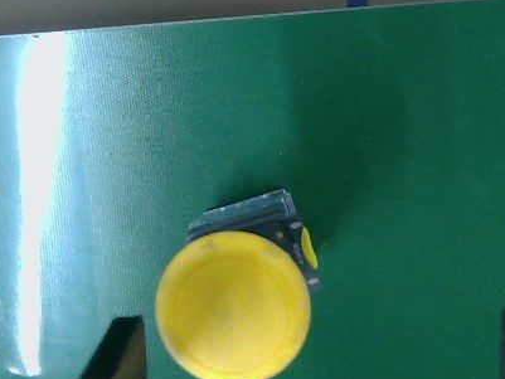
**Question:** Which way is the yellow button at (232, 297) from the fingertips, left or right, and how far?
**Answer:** left 0.9 inches

